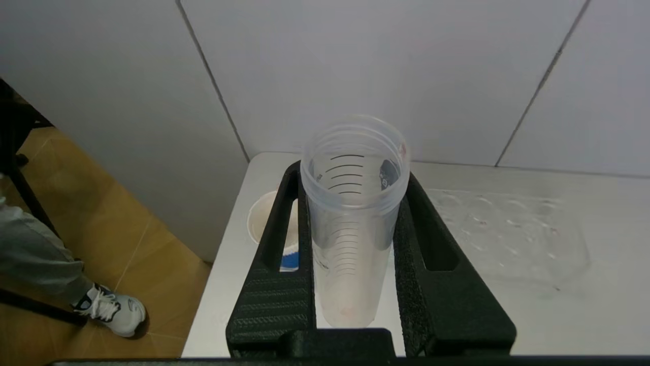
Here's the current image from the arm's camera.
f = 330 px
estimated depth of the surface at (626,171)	46 centimetres
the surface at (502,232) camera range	44 centimetres
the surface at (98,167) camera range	169 centimetres
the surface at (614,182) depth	48 centimetres
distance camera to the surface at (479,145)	47 centimetres
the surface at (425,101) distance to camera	42 centimetres
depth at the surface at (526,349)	37 centimetres
